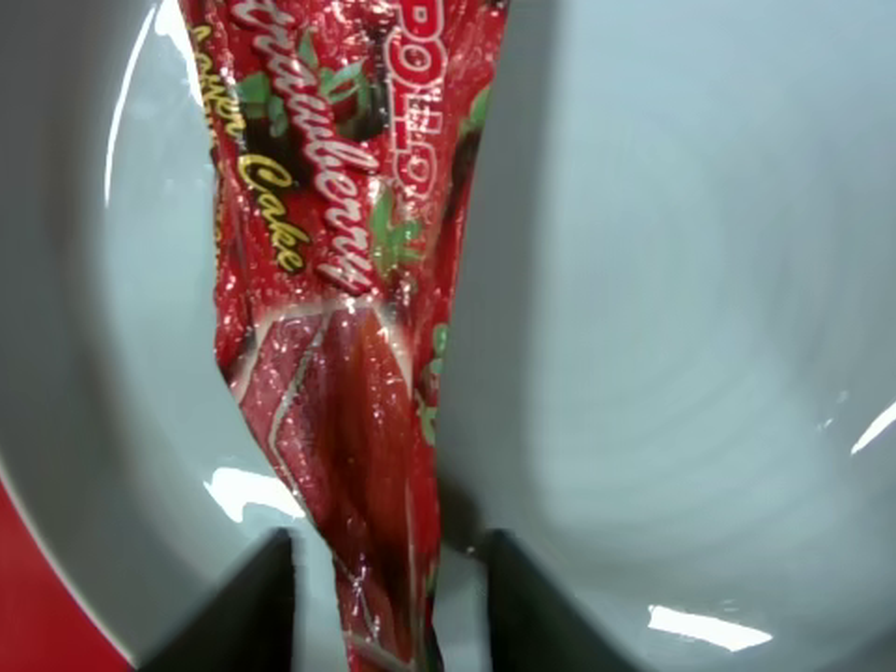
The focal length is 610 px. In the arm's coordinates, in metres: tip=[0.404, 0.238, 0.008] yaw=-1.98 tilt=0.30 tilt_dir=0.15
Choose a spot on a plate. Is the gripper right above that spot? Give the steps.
Plate: pixel (717, 419)
Where the gripper would land: (388, 556)
Error right in the picture ≈ 0.049 m
Error up in the picture ≈ 0.023 m
Picture right, in the arm's axes = (cos(yaw), sin(yaw)) = (cos(-1.98), sin(-1.98)) = (-0.398, -0.917)
Picture up, in the arm's axes = (-sin(yaw), cos(yaw)) = (0.917, -0.398)
Move = error right × picture right + error up × picture up = 0.049 × (-0.398, -0.917) + 0.023 × (0.917, -0.398) = (0.002, -0.054) m
Target = tip + move = (0.404, 0.238) + (0.002, -0.054) = (0.406, 0.184) m
Distance to move = √(0.002² + (-0.054)²) = 0.054 m
Lined up (within 0.02 m)? 0.054 ≥ 0.02, so no
